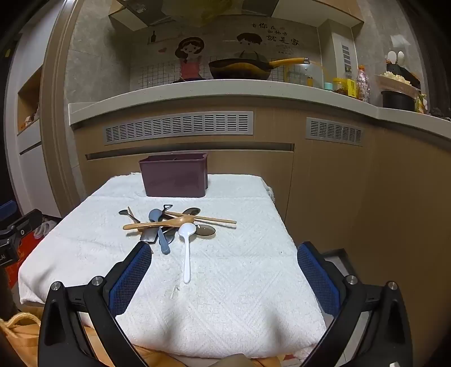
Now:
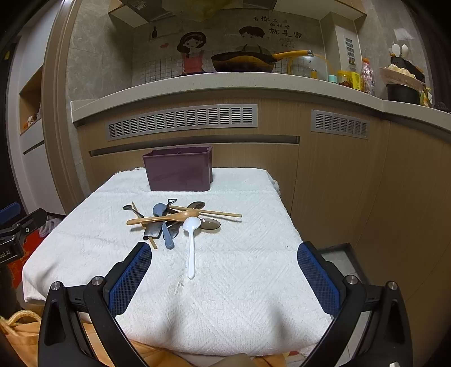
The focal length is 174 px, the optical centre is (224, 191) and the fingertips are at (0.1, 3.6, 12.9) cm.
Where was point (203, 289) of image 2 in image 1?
[199, 293]
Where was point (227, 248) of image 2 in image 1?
[221, 253]
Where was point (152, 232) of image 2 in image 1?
[148, 237]
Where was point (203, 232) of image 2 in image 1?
[198, 238]
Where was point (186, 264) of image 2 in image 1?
[182, 269]
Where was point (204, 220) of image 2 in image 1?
[200, 226]
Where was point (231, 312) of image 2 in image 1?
[226, 315]
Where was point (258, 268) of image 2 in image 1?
[252, 273]
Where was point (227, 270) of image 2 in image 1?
[222, 274]
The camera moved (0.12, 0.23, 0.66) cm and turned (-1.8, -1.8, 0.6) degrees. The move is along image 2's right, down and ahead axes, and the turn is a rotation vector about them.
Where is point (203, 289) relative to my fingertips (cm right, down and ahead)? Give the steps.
Match in image 1: (199, 293)
Lens distortion: too large to triangulate
Depth ≈ 20.2 cm
Right of the camera ≈ -2.8 cm
Down from the camera ≈ 12.8 cm
Offset = (right, down, depth) - fingertips = (-2.8, 12.8, 20.2) - (0.1, 3.6, 12.9) = (-2.9, 9.2, 7.3) cm
Is that point where the fingertips would close? no
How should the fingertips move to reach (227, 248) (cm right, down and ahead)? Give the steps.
Match in image 1: (221, 253)
Lens distortion: small
With the camera's turn undone = (221, 253) rotated by (1.8, 1.8, -0.6) degrees = (227, 247)
Disparity in y = 247 - 248 = -1 px, too small to triangulate
Depth ≈ 27.2 cm
Right of the camera ≈ 0.4 cm
Down from the camera ≈ 9.1 cm
Offset = (right, down, depth) - fingertips = (0.4, 9.1, 27.2) - (0.1, 3.6, 12.9) = (0.3, 5.5, 14.3) cm
Is that point where the fingertips would close? no
